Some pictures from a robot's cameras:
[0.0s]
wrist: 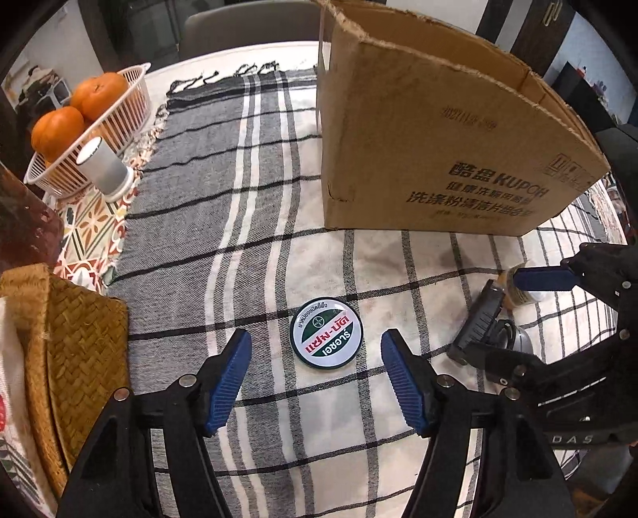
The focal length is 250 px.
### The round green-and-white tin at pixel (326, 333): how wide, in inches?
1.9 in.

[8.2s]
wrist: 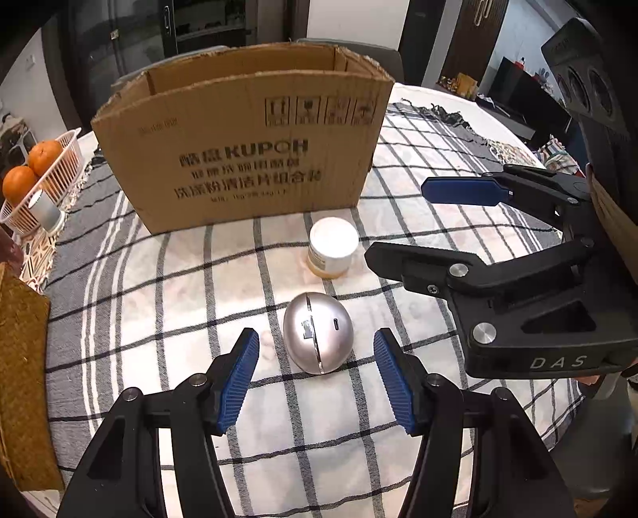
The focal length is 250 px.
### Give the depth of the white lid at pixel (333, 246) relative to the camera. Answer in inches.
7.5 in.

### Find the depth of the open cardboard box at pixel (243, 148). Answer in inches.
6.5 in.

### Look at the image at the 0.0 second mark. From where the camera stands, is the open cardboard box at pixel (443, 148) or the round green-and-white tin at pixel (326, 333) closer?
The open cardboard box.

